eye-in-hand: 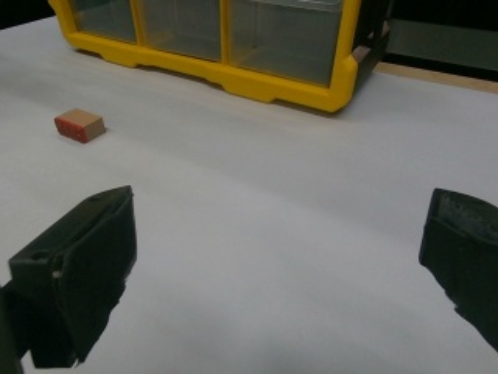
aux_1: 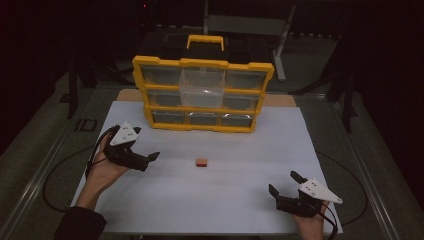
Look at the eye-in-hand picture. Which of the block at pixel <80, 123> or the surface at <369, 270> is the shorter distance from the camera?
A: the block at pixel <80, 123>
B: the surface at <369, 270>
B: the surface at <369, 270>
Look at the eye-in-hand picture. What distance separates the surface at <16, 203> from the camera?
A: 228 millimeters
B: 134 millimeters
A: 228 millimeters
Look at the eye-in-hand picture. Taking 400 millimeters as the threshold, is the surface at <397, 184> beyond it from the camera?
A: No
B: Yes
A: No
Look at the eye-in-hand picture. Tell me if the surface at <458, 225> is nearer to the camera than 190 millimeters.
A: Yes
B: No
A: Yes
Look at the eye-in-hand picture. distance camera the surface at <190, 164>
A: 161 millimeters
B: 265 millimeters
B: 265 millimeters
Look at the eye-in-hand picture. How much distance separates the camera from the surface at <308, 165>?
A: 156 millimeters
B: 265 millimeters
B: 265 millimeters
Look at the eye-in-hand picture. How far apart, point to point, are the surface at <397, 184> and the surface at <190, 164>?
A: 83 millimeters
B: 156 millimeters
B: 156 millimeters
